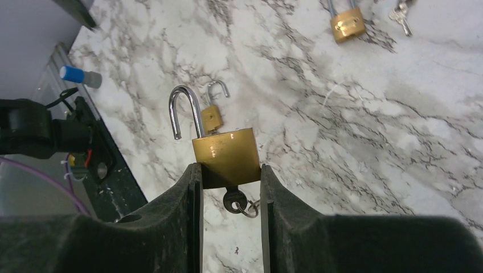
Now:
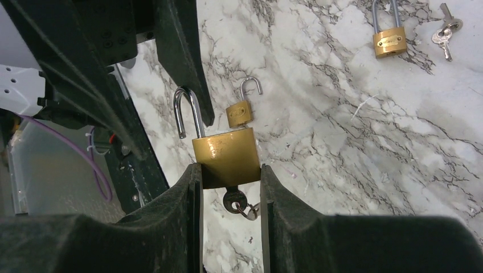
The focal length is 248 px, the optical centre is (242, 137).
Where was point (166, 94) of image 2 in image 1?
[135, 110]
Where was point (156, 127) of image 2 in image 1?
[130, 145]
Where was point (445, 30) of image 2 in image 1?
[401, 6]
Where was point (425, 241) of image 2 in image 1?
on the gripper
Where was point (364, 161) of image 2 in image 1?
[339, 153]
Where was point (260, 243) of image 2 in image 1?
[248, 251]
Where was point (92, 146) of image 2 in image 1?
[69, 173]
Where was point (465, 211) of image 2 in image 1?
[447, 191]
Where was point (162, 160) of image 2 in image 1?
[139, 178]
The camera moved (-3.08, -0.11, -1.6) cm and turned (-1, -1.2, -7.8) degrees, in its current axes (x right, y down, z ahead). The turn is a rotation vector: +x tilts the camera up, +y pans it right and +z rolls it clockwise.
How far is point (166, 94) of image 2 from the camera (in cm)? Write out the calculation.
In image 1: (135, 110)
Lens distortion: small
Without the rotation = (135, 110) rotated by (1, 1.2, 7.8) degrees = (146, 92)
Disparity in x = 146 - 166 = -20 px
Pixels from centre = 146 - 242 = -96 px
Depth = (focal length × move right - pixels from centre × move ahead) / disparity = (248 × (-3.08) - (-96) × (-1.6)) / (-20) = (-763.84 - 153.6) / (-20) = -917.44 / (-20) = 45.9 cm
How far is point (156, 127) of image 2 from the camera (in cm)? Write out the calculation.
In image 1: (130, 145)
Lens distortion: small
Without the rotation = (130, 145) rotated by (1, 1.2, 7.8) degrees = (136, 126)
Disparity in x = 136 - 156 = -20 px
Pixels from centre = 136 - 242 = -106 px
Depth = (focal length × move right - pixels from centre × move ahead) / disparity = (248 × (-3.08) - (-106) × (-1.6)) / (-20) = (-763.84 - 169.6) / (-20) = -933.44 / (-20) = 46.7 cm
